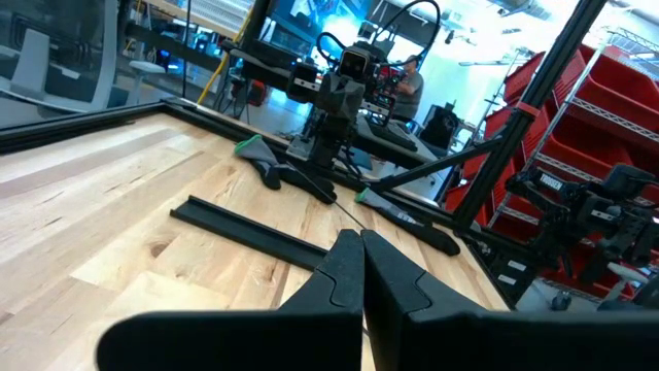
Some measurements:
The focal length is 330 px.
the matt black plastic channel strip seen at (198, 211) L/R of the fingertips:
left
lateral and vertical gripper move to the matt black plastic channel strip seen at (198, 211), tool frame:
left: 180 mm, down: 115 mm
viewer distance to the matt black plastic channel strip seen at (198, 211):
420 mm
